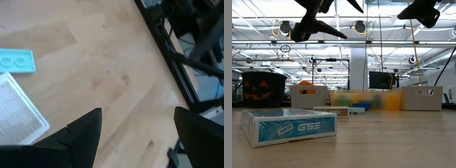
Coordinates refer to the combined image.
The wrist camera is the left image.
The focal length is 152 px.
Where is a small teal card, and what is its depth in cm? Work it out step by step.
Position in the image: (3, 61)
Opposite edges: (4, 48), (4, 72)
Apparent size = 72 - 48 = 24 px
Physical size: about 3.1 cm
Depth = focal length * physical size / apparent size = 152 * 3.1 / 24 = 19.6 cm
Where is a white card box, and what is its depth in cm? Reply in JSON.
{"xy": [5, 109], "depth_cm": 18.0}
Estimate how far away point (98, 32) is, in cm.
34.0
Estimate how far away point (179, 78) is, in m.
0.528
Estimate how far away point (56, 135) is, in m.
0.066
